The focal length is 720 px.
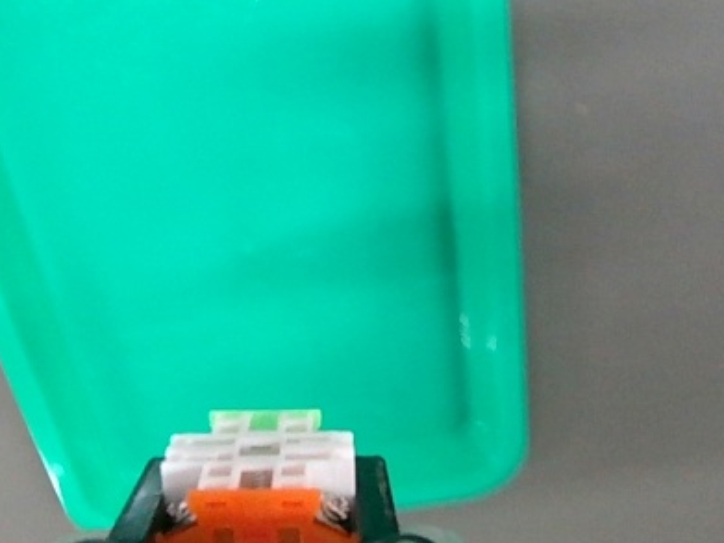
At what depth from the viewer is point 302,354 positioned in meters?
0.40

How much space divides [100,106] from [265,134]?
79 millimetres

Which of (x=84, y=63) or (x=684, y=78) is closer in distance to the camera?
(x=84, y=63)

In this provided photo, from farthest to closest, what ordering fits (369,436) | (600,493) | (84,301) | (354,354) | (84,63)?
(600,493)
(369,436)
(354,354)
(84,301)
(84,63)

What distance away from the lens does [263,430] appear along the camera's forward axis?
147 mm

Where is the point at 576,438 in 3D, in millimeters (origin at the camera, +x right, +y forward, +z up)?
(128, 441, -100)

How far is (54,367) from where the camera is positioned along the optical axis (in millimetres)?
375

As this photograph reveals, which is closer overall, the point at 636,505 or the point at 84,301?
the point at 84,301

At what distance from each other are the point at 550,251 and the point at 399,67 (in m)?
0.13

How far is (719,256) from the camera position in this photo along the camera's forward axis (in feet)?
1.29

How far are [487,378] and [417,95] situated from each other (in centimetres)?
15.5

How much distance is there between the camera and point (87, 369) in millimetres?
392

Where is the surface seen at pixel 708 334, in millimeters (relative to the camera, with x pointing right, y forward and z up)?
(193, 415, -35)

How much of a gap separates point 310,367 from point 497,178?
15.1 cm

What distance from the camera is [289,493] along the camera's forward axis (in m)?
0.13

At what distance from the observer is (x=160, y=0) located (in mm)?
311

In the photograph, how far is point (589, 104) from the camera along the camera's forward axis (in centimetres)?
35.0

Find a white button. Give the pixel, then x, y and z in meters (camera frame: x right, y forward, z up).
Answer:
[256,501], at (-0.019, 0.130, -0.042)
